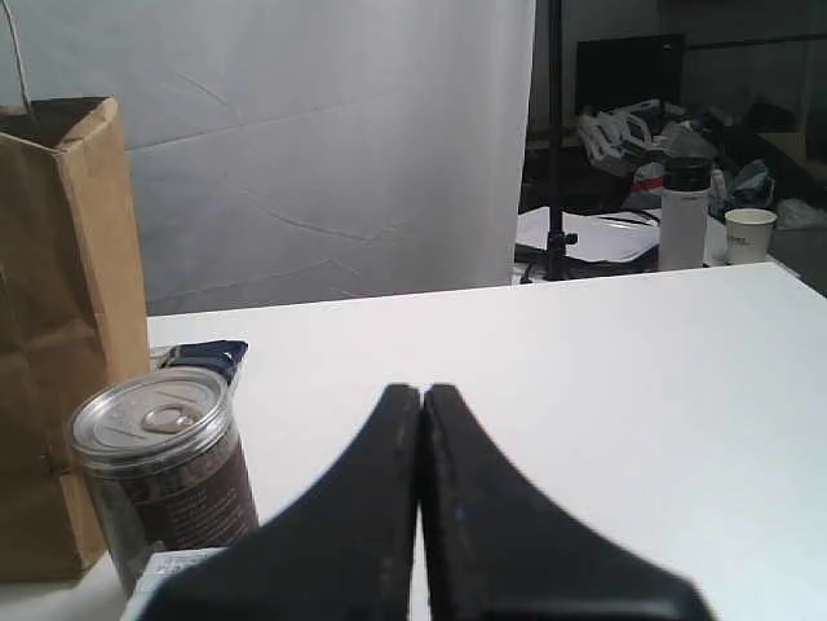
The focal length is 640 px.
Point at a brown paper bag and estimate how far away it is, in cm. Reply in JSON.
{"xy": [62, 325], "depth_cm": 35.9}
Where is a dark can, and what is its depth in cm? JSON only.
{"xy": [162, 474], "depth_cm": 27.4}
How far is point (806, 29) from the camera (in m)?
2.873
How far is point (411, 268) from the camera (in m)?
1.069
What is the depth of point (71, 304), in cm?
36.0
